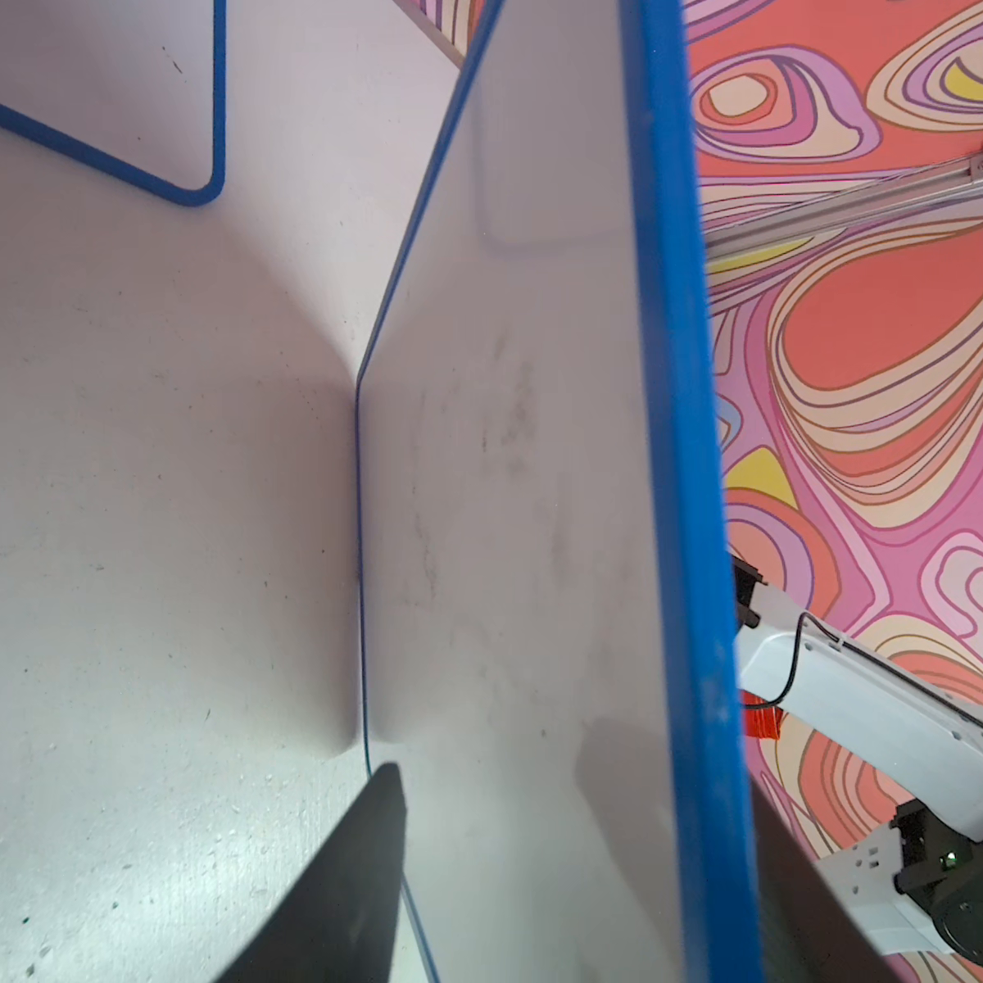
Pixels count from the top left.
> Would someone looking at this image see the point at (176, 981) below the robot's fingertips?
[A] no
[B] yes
B
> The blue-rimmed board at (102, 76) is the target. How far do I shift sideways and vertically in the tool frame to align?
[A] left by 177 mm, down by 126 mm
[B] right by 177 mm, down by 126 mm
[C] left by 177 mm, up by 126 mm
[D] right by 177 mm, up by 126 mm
C
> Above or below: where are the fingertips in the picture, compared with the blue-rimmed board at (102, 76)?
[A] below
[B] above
A
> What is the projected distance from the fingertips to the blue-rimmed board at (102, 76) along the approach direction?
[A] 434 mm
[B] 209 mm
B
